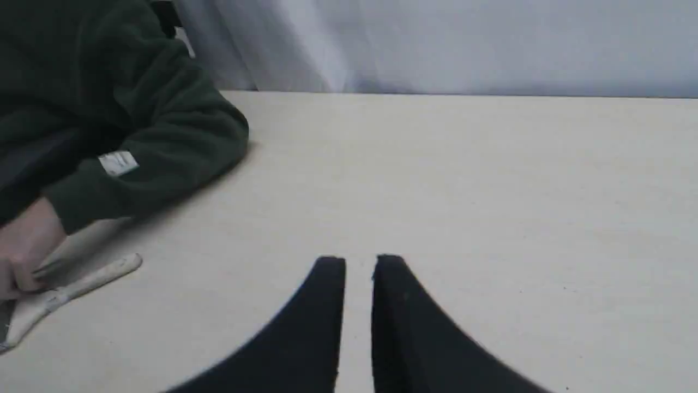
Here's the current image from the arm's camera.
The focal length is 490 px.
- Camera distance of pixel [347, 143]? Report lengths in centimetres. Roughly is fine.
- 72 centimetres.
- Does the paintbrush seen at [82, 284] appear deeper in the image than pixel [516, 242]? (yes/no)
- yes
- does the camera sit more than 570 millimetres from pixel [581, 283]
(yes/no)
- no
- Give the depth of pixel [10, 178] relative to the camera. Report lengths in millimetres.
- The depth is 688 millimetres.
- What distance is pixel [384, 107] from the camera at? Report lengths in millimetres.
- The depth is 769 millimetres.
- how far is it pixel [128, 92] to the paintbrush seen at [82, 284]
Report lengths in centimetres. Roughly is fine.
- Straight line: 26 centimetres.
